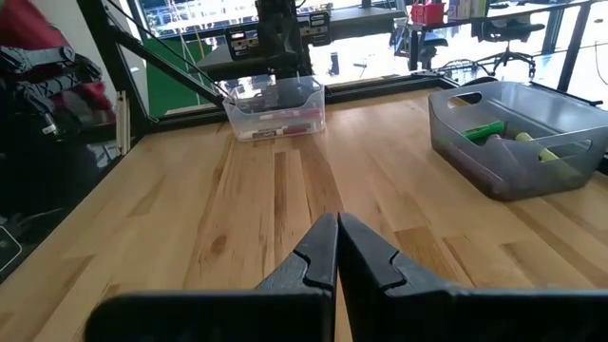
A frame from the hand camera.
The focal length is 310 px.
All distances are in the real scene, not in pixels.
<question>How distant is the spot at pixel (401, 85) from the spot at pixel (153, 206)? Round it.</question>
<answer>approx. 60 cm</answer>
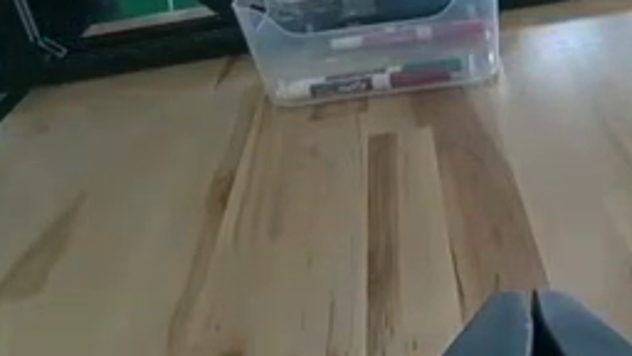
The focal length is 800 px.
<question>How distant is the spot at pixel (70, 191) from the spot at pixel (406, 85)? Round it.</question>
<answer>approx. 24 cm</answer>
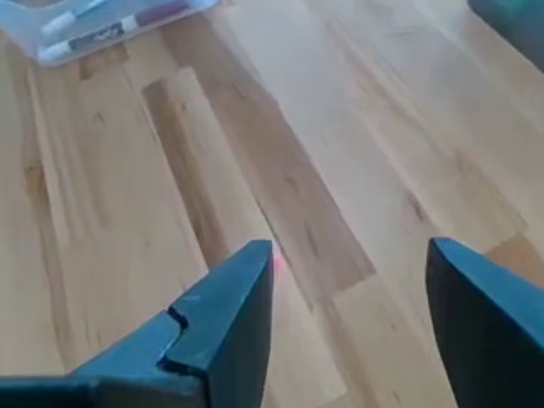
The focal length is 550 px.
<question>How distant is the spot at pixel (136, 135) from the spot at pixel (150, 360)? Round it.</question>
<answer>approx. 36 cm</answer>
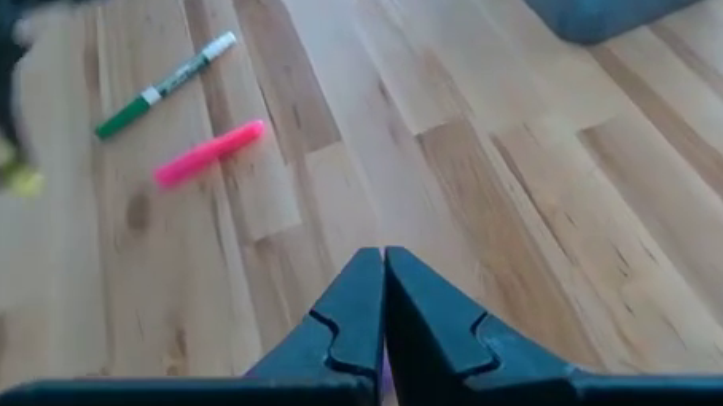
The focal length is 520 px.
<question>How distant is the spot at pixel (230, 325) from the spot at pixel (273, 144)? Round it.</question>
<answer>approx. 13 cm</answer>
